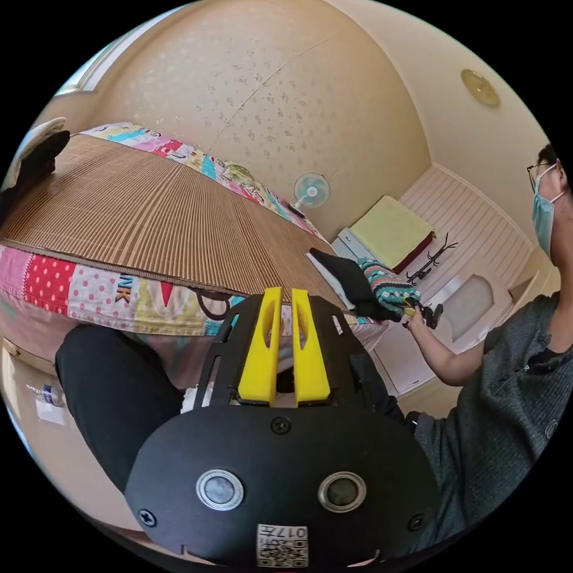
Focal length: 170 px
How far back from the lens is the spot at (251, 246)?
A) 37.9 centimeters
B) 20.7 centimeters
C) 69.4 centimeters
C) 69.4 centimeters
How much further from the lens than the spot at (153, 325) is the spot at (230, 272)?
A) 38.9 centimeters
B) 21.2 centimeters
B) 21.2 centimeters
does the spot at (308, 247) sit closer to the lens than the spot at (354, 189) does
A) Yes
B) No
A) Yes
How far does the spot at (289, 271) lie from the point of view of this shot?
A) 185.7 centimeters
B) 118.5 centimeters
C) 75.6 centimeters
C) 75.6 centimeters
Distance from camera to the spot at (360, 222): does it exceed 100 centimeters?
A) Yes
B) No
A) Yes
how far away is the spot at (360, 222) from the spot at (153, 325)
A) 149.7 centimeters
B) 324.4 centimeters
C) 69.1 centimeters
B) 324.4 centimeters
